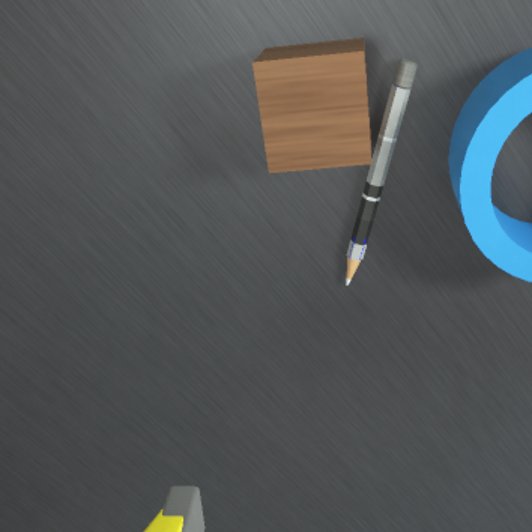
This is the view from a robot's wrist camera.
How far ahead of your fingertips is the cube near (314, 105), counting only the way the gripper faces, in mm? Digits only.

177

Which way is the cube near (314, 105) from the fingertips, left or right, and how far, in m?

left by 0.024

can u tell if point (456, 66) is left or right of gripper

right

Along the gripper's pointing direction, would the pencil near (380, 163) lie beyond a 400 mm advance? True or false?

False.

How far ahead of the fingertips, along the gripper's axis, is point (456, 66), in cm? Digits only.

22.3

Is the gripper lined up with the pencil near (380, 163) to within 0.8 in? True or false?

False.

